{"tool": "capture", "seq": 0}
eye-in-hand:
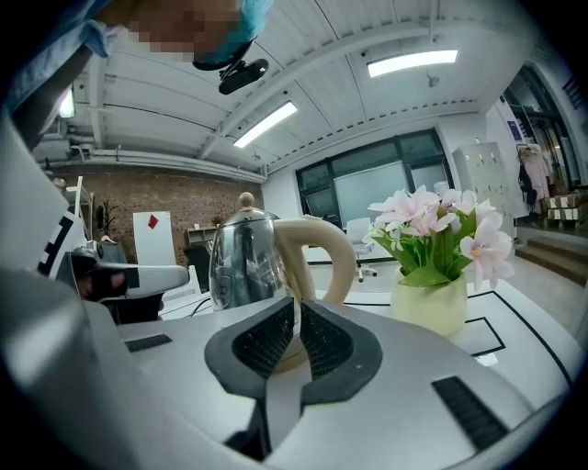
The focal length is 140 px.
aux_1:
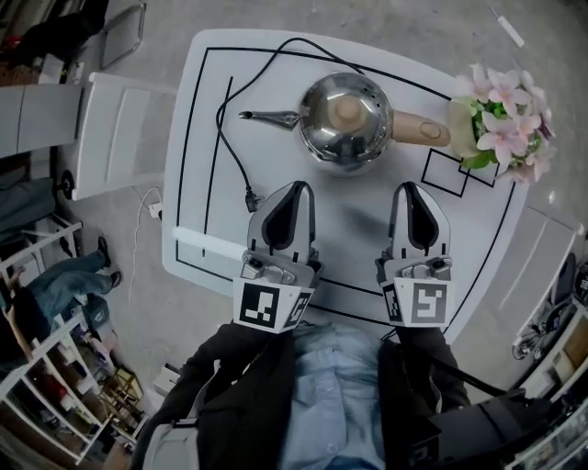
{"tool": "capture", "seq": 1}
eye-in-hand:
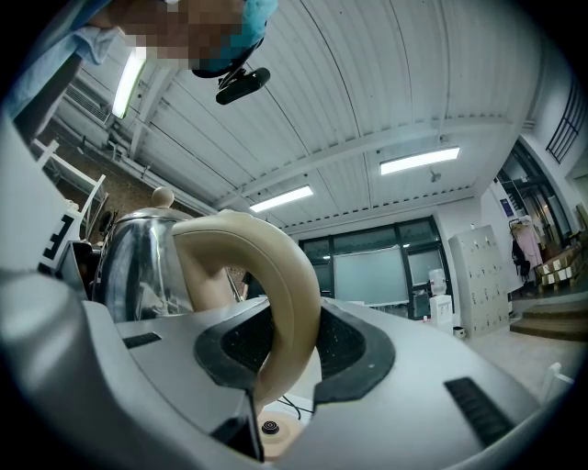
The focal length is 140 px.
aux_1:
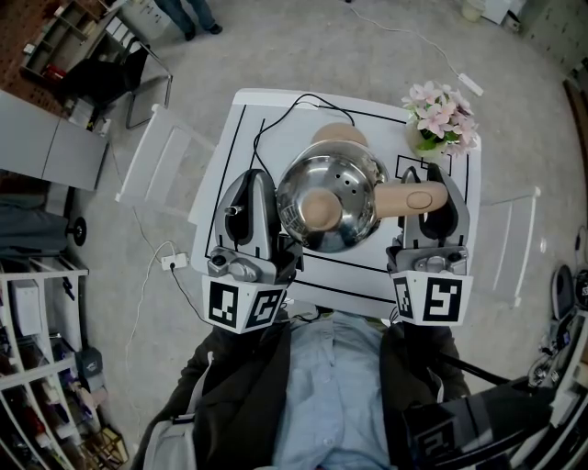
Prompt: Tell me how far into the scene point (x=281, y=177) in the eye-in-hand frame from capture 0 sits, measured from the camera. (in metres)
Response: 3.74 m.

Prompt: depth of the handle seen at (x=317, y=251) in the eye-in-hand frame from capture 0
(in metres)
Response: 3.50 m.

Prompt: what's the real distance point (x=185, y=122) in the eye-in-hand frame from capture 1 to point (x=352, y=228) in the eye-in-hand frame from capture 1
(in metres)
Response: 3.83 m.

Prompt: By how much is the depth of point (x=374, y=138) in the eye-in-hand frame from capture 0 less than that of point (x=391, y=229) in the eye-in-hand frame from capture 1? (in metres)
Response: 0.51 m.

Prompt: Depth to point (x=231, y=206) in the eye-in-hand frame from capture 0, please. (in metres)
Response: 3.18 m.

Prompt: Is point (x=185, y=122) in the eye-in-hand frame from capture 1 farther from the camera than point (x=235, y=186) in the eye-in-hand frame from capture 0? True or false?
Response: False.

